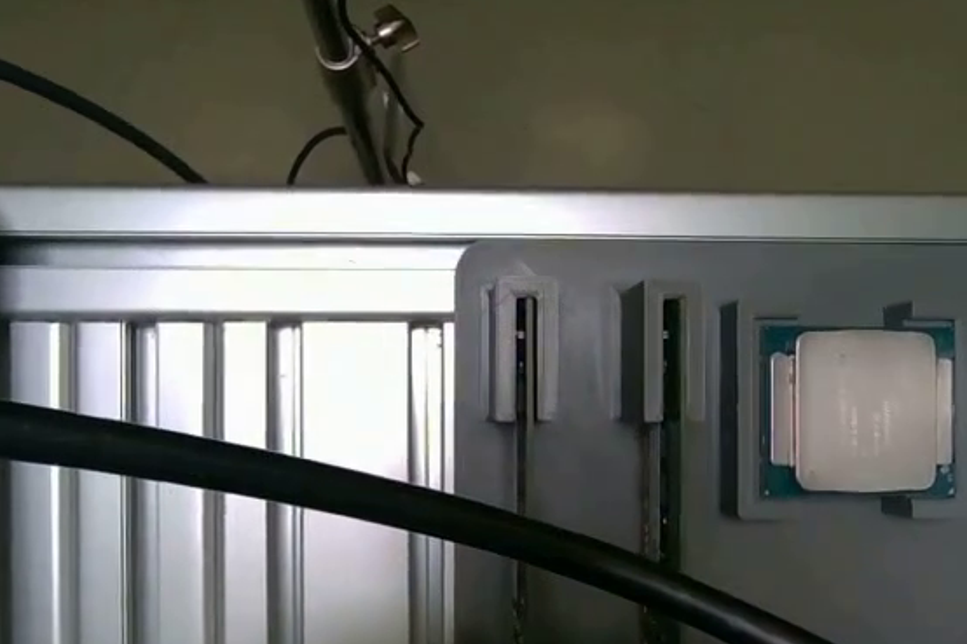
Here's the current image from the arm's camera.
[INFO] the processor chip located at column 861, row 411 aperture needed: 5 centimetres.
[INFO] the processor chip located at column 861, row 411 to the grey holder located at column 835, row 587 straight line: 5 centimetres.
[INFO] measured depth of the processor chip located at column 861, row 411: 18 centimetres.
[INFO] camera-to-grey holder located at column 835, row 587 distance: 19 centimetres.
